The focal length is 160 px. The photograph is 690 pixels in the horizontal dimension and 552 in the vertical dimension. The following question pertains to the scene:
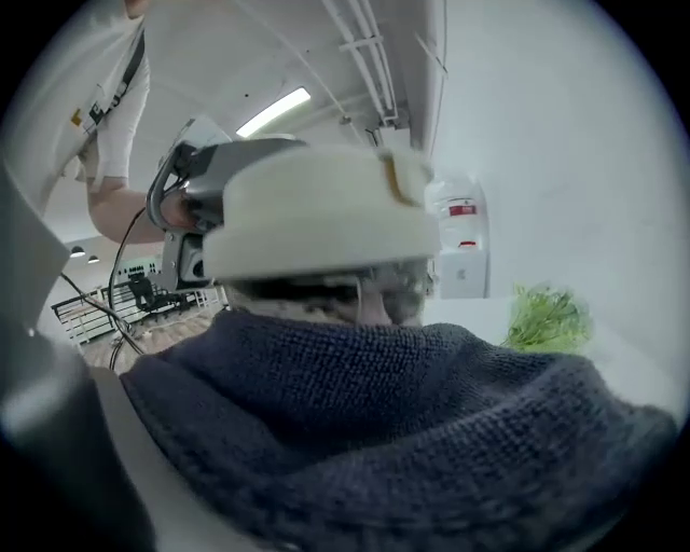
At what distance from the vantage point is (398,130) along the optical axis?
6.920 ft

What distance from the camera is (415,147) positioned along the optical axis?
2.77 metres

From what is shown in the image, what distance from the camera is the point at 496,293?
0.70 m

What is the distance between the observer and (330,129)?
8.586 feet

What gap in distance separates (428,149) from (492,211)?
1952 millimetres

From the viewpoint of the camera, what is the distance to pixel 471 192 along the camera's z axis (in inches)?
30.55

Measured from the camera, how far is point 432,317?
335mm

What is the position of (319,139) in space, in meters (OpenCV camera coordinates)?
(-0.540, -2.987, 2.903)

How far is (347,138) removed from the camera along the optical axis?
9.694ft

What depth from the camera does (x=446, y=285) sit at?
89.5cm

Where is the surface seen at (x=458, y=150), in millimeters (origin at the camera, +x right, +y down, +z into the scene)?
(879, -983, 919)

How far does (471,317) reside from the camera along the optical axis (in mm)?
300

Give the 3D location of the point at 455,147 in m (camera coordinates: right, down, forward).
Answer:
(0.892, -1.053, 0.959)
